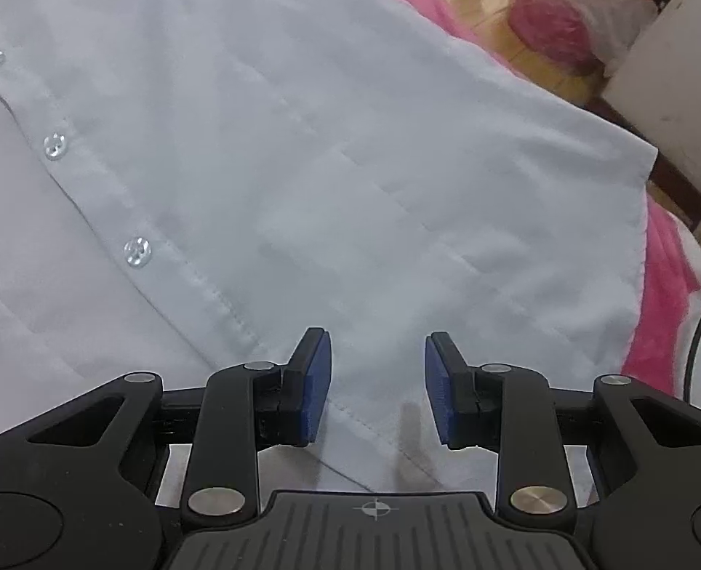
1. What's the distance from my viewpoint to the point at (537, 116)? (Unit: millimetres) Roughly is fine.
270mm
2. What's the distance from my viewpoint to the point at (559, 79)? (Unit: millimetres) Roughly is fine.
1171mm
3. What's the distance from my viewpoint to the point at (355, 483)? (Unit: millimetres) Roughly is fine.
174mm
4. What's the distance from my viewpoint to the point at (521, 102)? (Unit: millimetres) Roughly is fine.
271mm
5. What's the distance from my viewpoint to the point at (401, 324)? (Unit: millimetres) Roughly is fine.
211mm
